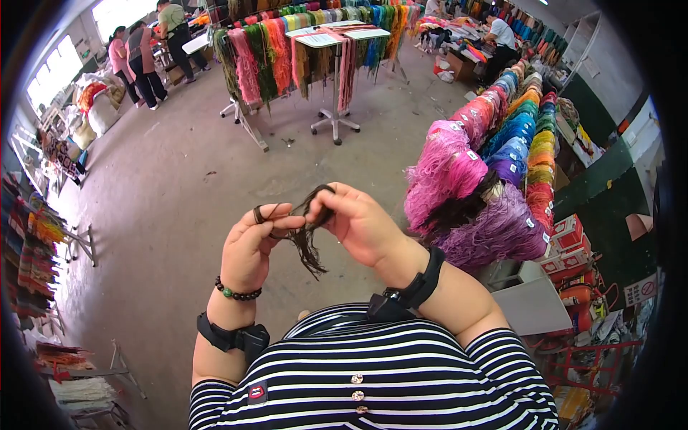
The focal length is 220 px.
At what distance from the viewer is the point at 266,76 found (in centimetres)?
121.2

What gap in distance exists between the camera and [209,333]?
0.240m

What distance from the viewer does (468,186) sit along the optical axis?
0.477 m

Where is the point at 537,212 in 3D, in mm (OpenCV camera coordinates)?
(646, -14, 488)

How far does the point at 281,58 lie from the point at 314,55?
300 mm

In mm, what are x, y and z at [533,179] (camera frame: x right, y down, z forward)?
(828, -160, 638)

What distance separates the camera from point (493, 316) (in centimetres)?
24.9

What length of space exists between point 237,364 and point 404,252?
0.950ft

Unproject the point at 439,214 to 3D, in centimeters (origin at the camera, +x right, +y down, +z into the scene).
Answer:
(36.9, -0.9, 73.3)

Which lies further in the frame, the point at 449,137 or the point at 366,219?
the point at 449,137

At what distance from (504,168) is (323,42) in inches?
44.07

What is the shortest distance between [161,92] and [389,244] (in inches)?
154.92

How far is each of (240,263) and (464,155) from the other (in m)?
0.521

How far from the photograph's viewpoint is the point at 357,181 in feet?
5.491

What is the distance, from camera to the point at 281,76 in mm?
1291

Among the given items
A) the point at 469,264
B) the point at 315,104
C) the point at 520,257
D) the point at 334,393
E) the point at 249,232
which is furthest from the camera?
the point at 315,104

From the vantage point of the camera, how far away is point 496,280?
139.5cm

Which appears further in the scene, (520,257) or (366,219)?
(520,257)

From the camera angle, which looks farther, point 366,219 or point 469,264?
point 469,264

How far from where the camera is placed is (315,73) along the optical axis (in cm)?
151.1

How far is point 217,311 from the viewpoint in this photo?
25.0cm

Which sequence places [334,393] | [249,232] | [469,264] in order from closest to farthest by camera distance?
1. [334,393]
2. [249,232]
3. [469,264]

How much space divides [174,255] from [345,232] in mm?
1746
